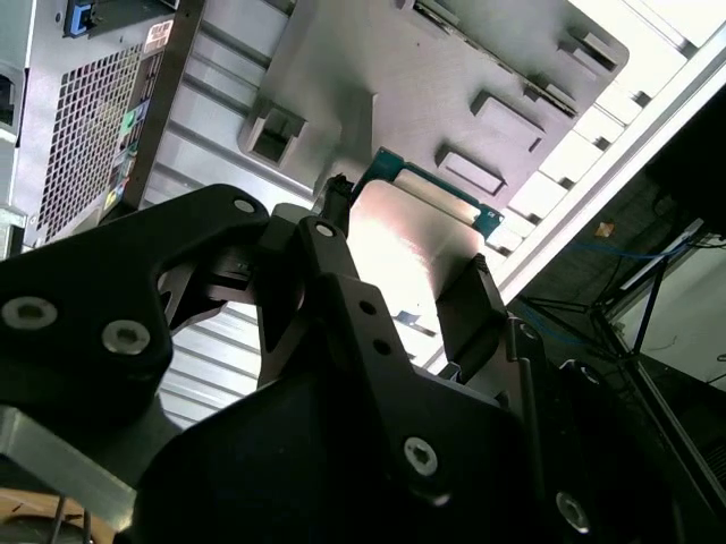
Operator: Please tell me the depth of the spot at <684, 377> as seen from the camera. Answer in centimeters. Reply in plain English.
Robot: Relative to the camera, the spot at <684, 377> sits at a depth of 158.8 centimeters.
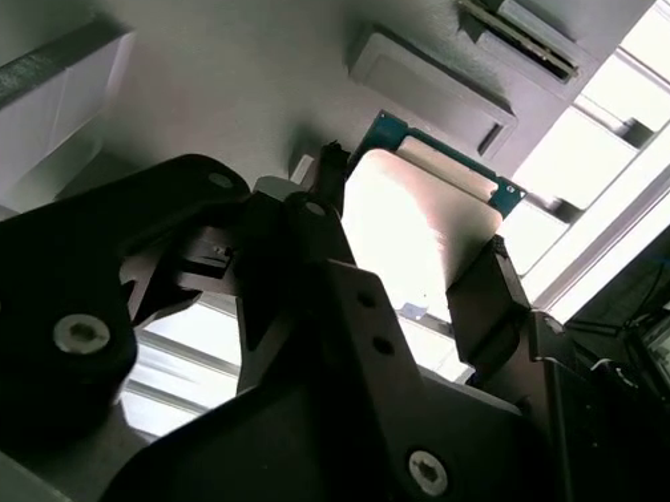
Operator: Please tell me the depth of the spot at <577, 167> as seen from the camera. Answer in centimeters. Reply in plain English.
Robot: Relative to the camera, the spot at <577, 167> sits at a depth of 20.2 centimeters.
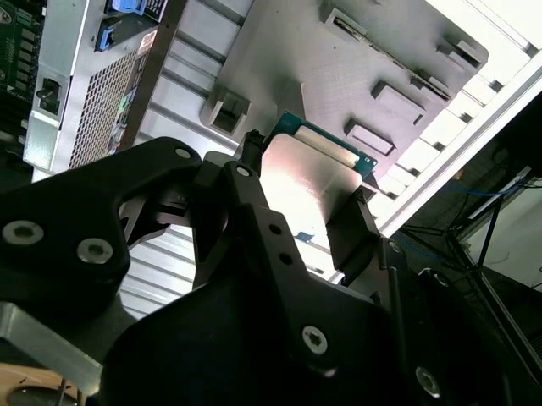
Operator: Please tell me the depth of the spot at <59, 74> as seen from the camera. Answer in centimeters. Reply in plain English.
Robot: Relative to the camera, the spot at <59, 74> sits at a depth of 17.4 centimeters.
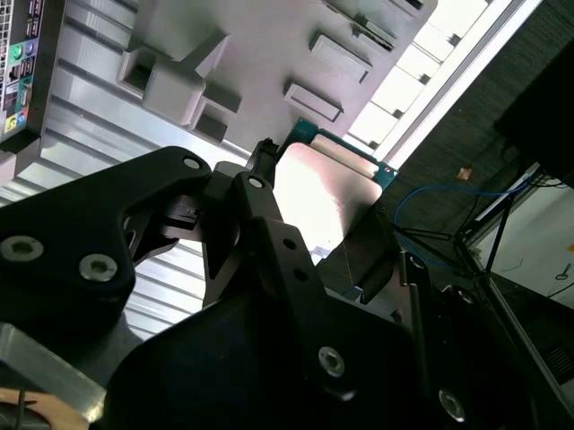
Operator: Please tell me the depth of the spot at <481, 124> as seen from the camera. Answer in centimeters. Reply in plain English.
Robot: Relative to the camera, the spot at <481, 124> sits at a depth of 119.4 centimeters.
